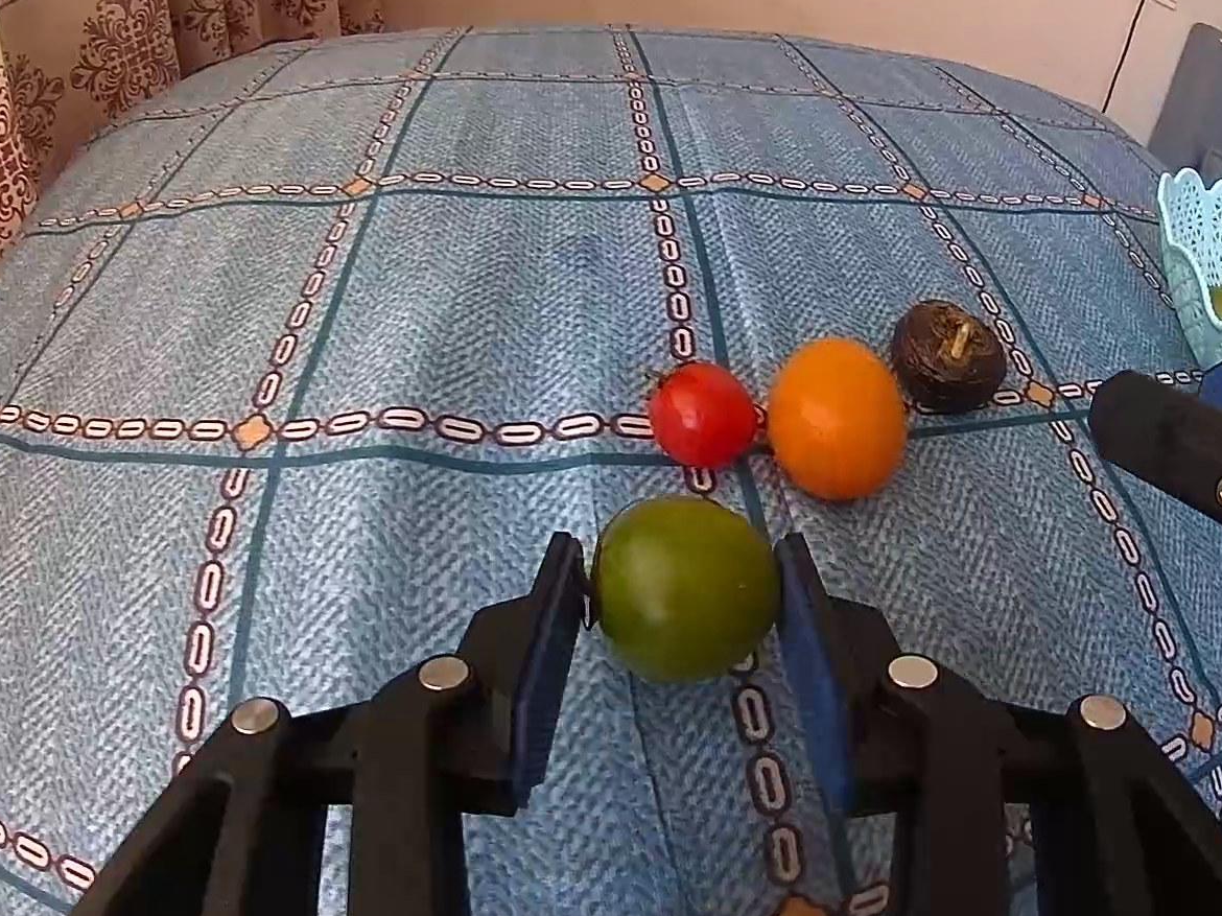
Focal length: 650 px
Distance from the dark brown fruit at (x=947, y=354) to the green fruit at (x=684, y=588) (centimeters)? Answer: Roughly 12.0 cm.
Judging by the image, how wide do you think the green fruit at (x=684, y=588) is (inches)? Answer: Roughly 1.3 in.
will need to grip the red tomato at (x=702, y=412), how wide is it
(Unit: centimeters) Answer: Roughly 2.7 cm.
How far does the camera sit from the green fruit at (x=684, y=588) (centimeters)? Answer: Roughly 10.3 cm.
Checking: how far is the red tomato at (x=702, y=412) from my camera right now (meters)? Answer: Roughly 0.157 m.
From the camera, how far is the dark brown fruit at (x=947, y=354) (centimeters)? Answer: Roughly 18.1 cm.
